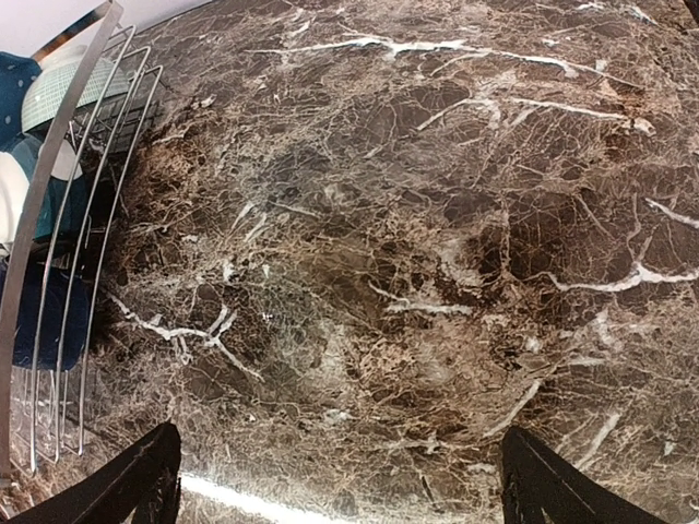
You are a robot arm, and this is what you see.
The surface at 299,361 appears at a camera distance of 8.6 inches.
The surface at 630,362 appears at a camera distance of 6.2 inches.
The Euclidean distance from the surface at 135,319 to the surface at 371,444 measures 8.1 inches.
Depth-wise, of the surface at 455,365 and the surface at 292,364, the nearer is the surface at 455,365.
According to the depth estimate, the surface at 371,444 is 7.6 inches from the camera.
